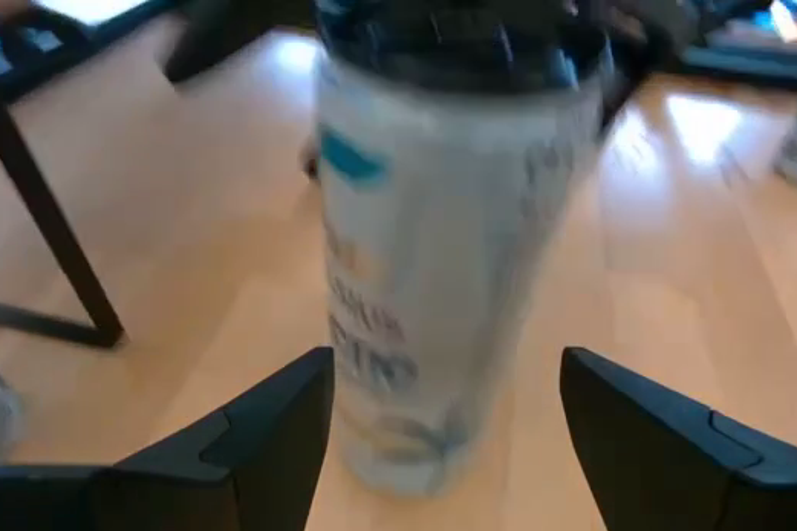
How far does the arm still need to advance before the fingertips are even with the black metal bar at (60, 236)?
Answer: 7.4 cm
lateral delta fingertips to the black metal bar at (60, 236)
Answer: left 13.2 cm
